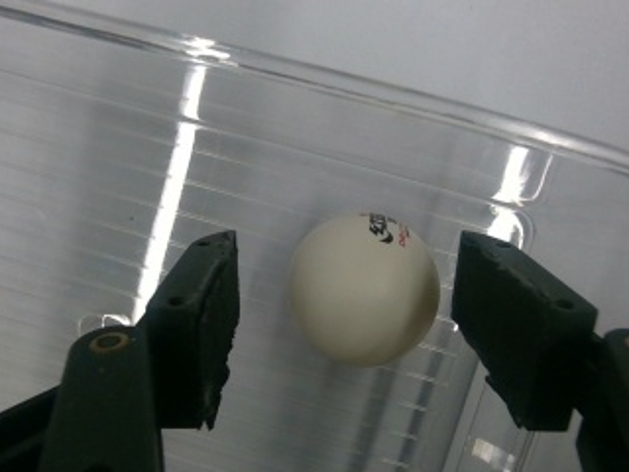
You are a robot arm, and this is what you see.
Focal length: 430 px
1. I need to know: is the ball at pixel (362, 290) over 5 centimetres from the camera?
yes
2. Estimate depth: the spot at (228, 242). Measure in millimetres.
95 millimetres
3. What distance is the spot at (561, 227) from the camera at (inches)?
5.5 inches
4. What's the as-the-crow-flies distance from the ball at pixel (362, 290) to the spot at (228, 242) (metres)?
0.031 metres
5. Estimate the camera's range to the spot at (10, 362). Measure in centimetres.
15.6 centimetres
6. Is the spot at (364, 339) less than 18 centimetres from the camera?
yes
